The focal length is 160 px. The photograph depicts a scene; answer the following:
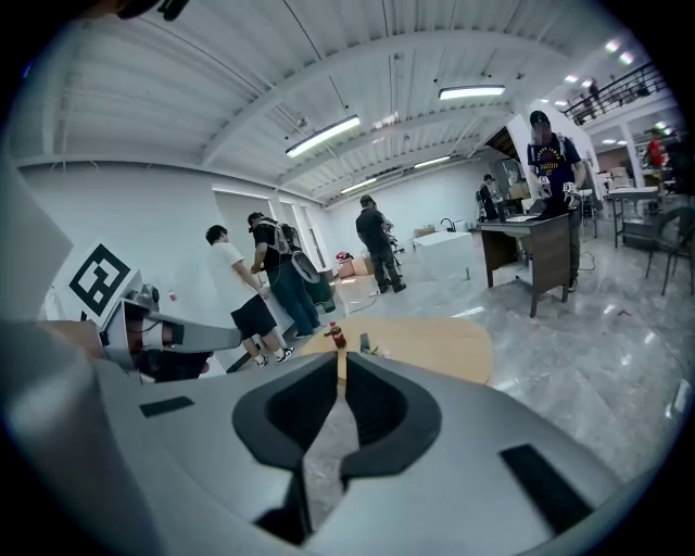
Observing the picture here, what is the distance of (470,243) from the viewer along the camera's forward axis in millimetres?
2135

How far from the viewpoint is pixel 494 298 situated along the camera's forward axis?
1.369m

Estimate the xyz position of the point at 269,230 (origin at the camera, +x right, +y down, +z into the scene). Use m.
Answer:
(-0.885, -0.507, 1.801)

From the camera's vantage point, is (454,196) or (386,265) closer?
(386,265)

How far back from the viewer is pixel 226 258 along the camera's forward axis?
4.551 ft

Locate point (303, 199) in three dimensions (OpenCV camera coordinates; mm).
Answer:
(-1313, -2365, 4852)

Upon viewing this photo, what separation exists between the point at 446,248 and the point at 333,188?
391.7 cm

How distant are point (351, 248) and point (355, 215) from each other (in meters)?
1.121

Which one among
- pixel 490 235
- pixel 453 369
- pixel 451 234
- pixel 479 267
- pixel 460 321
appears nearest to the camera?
pixel 453 369

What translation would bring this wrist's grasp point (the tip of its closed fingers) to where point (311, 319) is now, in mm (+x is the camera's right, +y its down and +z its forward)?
(-462, 587, 2091)

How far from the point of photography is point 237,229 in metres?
2.488

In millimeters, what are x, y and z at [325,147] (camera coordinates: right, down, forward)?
(-392, -2529, 2780)

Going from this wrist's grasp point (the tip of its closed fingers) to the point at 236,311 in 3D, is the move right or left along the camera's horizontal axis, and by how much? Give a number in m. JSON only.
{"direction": "left", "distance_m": 1.096}

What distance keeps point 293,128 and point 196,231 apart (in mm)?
2056

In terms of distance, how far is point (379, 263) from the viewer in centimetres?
258.5

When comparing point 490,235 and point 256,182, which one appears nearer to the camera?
point 490,235

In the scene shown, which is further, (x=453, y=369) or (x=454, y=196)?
(x=454, y=196)

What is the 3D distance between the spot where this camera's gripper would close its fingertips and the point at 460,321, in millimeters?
855

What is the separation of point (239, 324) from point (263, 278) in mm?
1129

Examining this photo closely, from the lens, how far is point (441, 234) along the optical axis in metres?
3.005

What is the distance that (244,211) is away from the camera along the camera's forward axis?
2709mm

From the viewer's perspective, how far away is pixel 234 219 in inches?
96.34

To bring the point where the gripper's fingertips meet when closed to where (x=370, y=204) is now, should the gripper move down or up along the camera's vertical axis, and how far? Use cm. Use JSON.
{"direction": "up", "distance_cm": 113.7}

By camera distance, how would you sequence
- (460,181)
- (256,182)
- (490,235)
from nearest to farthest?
(490,235)
(256,182)
(460,181)

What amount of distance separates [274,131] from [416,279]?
3.354 meters

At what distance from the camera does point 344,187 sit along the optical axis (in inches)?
192.47

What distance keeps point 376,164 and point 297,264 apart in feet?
13.687
